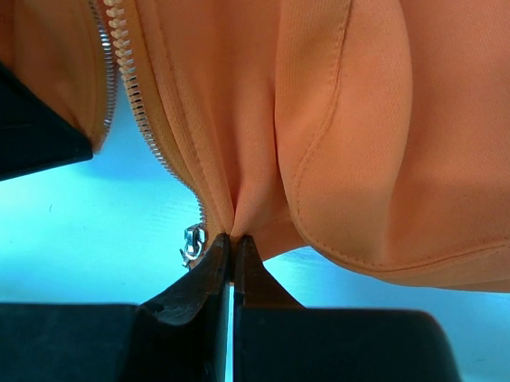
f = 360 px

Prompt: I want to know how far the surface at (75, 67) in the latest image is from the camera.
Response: 7.6 in.

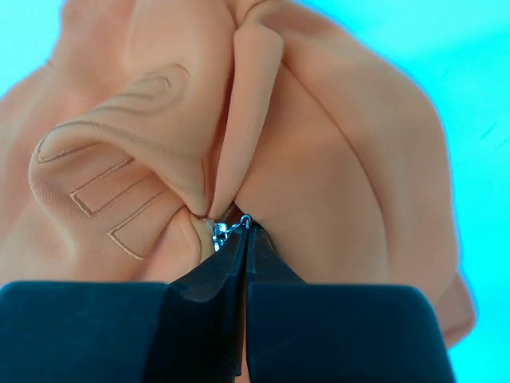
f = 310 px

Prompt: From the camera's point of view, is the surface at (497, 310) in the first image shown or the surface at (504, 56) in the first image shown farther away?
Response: The surface at (497, 310) in the first image shown.

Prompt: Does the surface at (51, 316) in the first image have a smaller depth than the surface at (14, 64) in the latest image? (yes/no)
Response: Yes.

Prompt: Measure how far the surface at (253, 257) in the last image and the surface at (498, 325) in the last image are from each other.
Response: 12.6 in.

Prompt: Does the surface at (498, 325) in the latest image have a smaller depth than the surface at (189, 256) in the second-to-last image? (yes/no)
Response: No.

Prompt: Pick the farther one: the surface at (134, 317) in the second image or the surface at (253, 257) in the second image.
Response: The surface at (253, 257) in the second image.

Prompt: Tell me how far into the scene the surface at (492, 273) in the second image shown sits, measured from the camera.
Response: 11.3 in.

